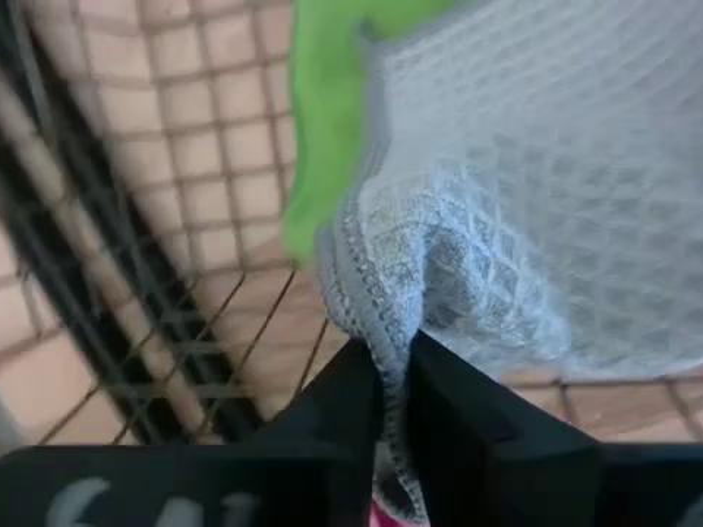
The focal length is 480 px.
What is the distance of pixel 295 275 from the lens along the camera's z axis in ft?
0.835

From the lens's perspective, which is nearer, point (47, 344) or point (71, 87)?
point (71, 87)

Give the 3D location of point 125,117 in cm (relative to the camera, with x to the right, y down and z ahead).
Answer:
(-12.2, -7.8, 25.2)

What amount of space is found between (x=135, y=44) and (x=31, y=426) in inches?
10.34

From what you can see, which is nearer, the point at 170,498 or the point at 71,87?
the point at 170,498

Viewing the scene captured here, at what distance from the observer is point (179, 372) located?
0.886 feet

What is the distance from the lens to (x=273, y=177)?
0.797 feet

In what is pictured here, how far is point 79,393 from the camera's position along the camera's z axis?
0.302 meters

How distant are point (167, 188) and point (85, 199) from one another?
0.045 m

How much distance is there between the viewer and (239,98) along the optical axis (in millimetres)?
237

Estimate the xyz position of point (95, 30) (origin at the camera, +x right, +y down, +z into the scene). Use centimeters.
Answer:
(-13.4, -12.2, 24.4)

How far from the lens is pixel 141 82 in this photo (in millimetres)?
245

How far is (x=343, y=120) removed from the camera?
213 millimetres

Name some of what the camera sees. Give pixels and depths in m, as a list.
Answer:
- grey towel (384,330): 0.088 m
- green towel (330,101): 0.212 m

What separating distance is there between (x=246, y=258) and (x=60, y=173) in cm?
11.0

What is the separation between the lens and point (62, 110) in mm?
249

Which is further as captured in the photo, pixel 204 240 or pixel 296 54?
pixel 204 240

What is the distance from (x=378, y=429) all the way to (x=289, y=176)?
175 millimetres
